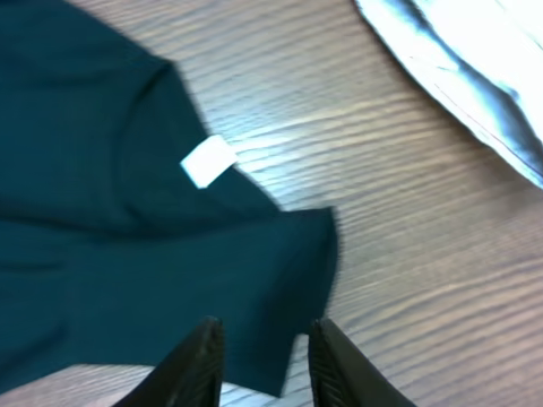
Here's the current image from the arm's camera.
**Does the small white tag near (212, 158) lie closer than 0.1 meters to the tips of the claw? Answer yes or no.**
No.

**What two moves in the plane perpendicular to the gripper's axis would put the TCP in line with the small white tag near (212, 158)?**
0.044 meters left, 0.020 meters down.

